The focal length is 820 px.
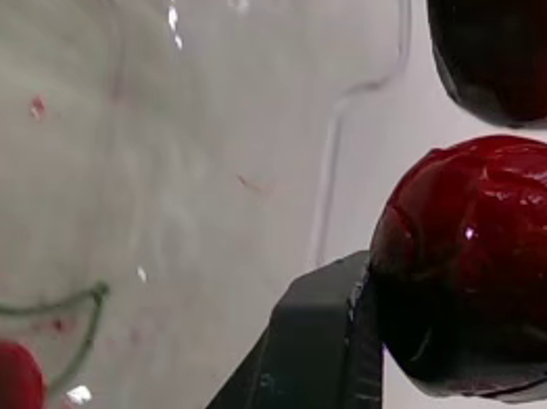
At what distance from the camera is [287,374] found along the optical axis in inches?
2.75

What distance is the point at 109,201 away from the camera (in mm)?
214

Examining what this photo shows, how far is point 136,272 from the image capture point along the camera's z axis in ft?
0.711

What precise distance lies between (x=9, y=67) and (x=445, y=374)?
0.471 ft

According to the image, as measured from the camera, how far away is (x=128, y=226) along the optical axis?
0.710ft

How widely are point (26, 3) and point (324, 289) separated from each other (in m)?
0.141

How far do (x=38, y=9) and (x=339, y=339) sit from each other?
0.154m

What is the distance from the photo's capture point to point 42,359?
20.2 cm

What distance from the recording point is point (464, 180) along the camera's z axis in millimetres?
89

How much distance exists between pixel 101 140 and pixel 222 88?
3.7 centimetres

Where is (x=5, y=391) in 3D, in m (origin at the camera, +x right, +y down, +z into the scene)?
(-0.052, 0.037, 0.174)

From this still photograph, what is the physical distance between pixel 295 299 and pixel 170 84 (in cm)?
14.8

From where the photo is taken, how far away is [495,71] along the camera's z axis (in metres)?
0.091

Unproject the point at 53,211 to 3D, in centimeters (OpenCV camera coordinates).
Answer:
(-5.1, 0.2, 20.5)

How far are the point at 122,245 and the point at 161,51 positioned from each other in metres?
0.051

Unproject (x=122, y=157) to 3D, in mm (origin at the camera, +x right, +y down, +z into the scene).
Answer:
(-37, -12, 216)

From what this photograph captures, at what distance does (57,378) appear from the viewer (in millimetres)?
204

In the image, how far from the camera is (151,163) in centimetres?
22.0
